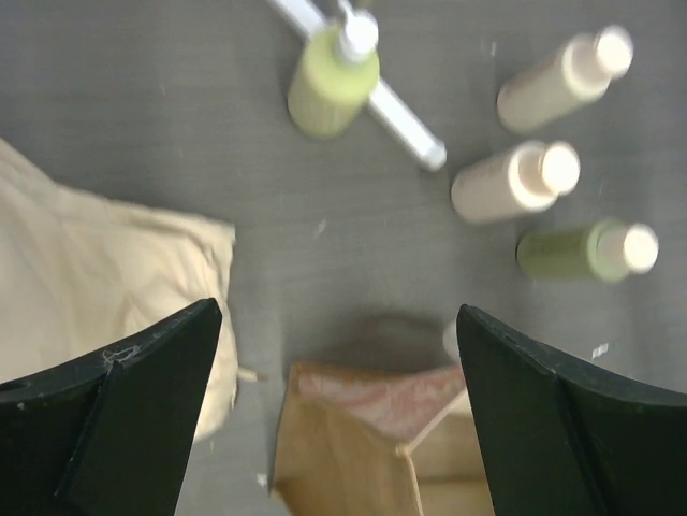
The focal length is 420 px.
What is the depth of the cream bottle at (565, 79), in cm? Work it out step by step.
Actual size ≈ 6.7 cm
Opposite edges: (551, 57), (583, 106)
Apparent size = √((583 − 551)² + (106 − 57)²) = 59 px
Depth = focal length × actual size ÷ apparent size = 420 × 6.7 ÷ 59 = 47.7 cm
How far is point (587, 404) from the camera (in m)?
0.07
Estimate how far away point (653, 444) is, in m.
0.06
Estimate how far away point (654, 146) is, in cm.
64.8
